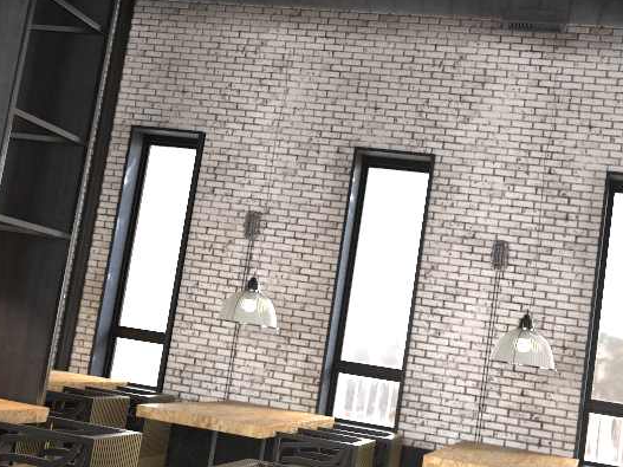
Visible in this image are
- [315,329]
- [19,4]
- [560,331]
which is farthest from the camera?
[315,329]

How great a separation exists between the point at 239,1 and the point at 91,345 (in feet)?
12.7

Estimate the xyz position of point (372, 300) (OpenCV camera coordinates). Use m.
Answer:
(0.61, 0.66, 10.35)

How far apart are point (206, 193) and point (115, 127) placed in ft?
4.22

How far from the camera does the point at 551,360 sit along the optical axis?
807 centimetres

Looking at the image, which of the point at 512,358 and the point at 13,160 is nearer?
the point at 13,160

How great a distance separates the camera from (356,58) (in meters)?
10.4

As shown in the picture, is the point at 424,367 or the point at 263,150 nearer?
the point at 424,367

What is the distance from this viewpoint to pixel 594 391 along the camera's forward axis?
9674mm

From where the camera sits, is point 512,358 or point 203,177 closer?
point 512,358

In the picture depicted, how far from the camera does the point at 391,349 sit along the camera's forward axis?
10236 millimetres

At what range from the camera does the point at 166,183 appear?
439 inches

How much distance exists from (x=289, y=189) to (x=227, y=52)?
1.63 m

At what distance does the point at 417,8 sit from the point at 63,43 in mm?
3130

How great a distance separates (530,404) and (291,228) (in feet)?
9.30

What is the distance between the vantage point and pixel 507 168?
9863 mm

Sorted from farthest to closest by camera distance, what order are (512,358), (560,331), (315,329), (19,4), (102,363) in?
1. (102,363)
2. (315,329)
3. (560,331)
4. (512,358)
5. (19,4)

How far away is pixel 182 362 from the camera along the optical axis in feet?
34.4

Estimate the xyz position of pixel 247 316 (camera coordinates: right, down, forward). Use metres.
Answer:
(-0.52, 0.67, 8.61)

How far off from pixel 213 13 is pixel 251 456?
453cm

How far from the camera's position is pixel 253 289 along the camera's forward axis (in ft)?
28.9

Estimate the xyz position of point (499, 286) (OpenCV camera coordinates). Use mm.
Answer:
(1747, 493, 9730)

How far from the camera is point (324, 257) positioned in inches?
403
